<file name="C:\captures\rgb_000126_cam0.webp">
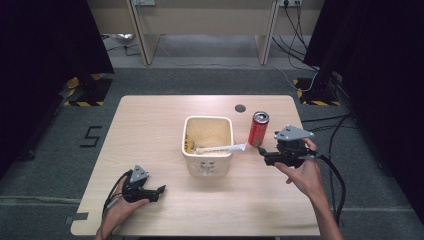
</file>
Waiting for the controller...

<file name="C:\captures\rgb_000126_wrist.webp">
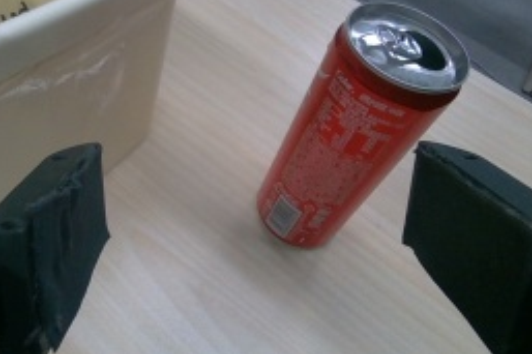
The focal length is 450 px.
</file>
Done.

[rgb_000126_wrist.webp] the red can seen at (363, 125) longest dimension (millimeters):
147
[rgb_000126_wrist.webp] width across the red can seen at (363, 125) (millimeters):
53
